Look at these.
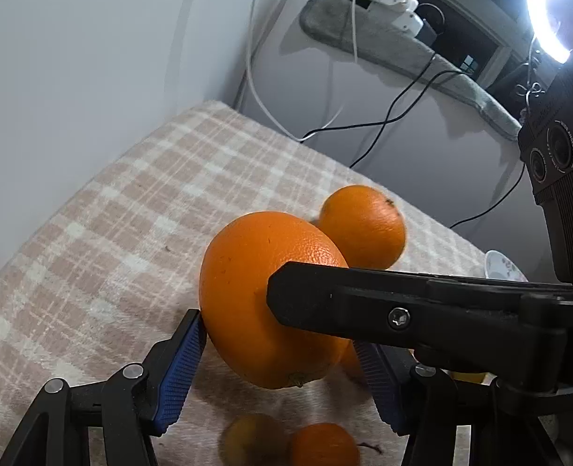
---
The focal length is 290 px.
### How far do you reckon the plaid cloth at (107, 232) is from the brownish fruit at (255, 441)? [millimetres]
about 146 millimetres

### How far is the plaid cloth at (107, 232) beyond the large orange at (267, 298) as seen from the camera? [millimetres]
about 72 millimetres

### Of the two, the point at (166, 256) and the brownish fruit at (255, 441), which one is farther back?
the point at (166, 256)

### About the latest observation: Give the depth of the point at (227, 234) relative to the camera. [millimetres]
about 111 millimetres

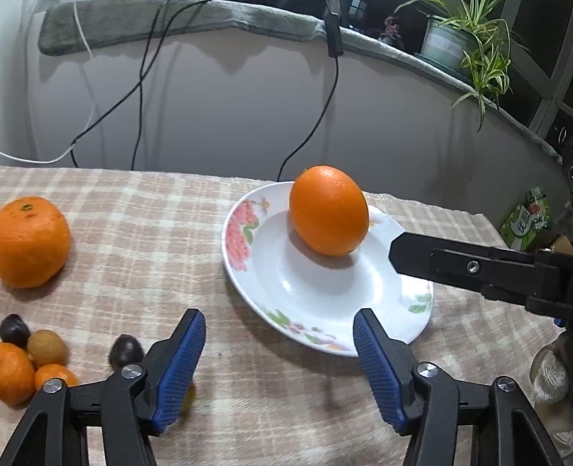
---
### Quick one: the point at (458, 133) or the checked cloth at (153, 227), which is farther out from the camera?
the point at (458, 133)

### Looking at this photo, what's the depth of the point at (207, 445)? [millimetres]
about 125 millimetres

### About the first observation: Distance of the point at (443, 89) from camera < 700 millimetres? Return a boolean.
true

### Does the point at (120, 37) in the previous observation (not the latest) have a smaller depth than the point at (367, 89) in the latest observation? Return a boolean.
true

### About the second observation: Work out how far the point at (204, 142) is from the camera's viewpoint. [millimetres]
about 445 millimetres

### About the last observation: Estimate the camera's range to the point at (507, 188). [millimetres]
about 627 millimetres

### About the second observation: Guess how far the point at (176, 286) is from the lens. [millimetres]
about 200 millimetres

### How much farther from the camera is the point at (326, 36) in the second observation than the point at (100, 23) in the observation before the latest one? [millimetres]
235 millimetres

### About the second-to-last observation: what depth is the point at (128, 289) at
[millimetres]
about 140 millimetres

